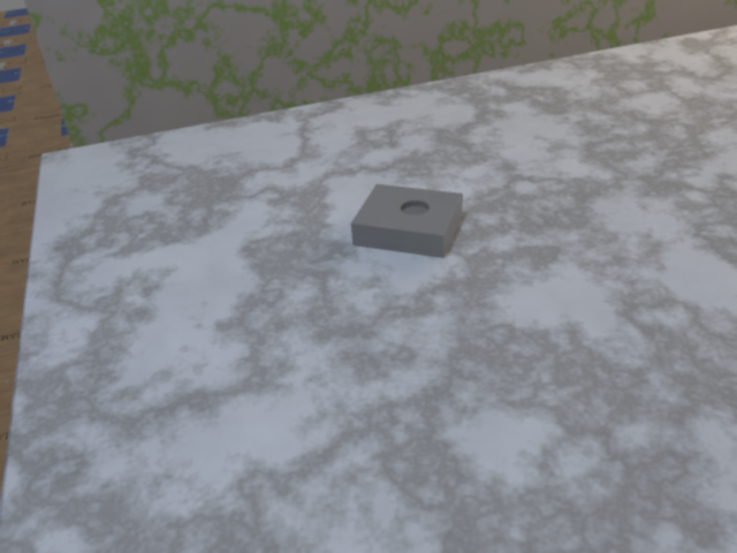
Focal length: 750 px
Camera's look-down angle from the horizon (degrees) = 36
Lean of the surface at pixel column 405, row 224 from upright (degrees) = 88
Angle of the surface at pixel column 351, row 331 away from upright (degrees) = 90
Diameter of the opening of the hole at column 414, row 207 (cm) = 2.0
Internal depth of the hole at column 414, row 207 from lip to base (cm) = 0.5
